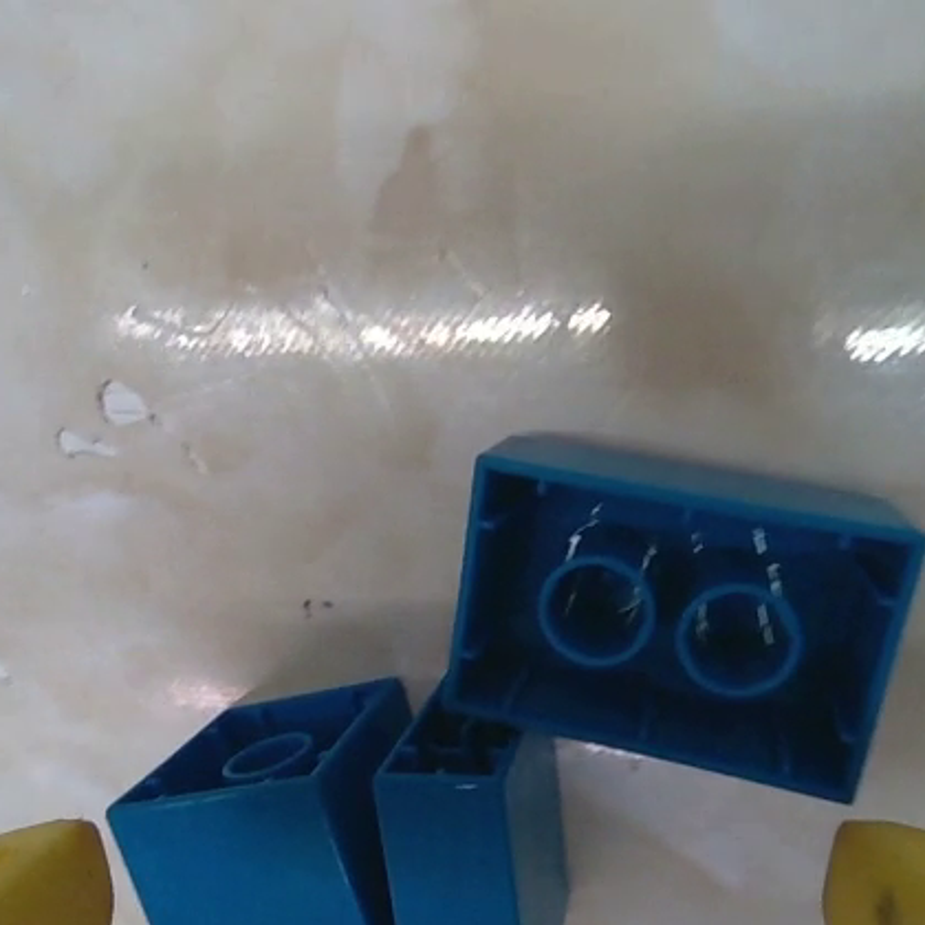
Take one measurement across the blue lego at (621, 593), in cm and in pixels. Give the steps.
Actual span ≈ 4.6 cm
Edges: (464, 557), (893, 658)
Span in the image = √((893 − 464)² + (658 − 557)²) = 441 px
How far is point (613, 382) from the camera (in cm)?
11.3
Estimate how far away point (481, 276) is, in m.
0.114
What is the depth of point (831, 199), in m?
0.102
